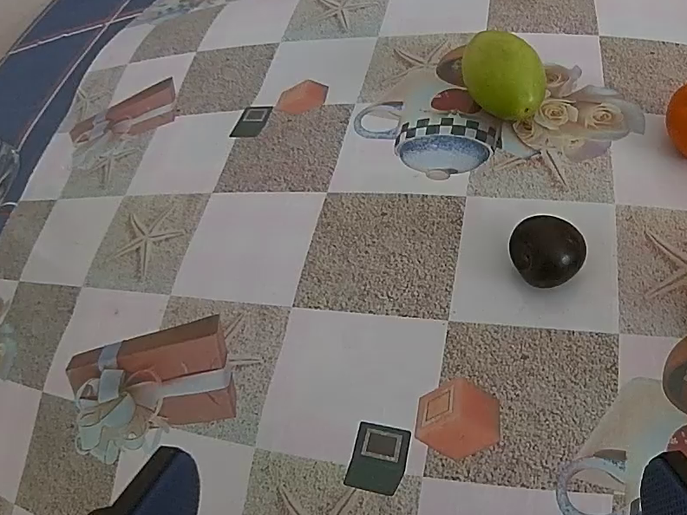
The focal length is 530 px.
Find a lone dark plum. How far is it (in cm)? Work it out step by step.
Location: (546, 251)
Endpoints: (524, 218), (569, 279)
Size in pixels = sqrt((569 - 524)^2 + (279 - 218)^2) = 76 px
Real size: about 2.9 cm
Distance from the camera = focal length * real size / size in pixels = 530 * 2.9 / 76 = 20.2 cm
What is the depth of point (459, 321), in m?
0.207
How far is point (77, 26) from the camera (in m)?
0.428
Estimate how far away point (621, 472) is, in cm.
16.8
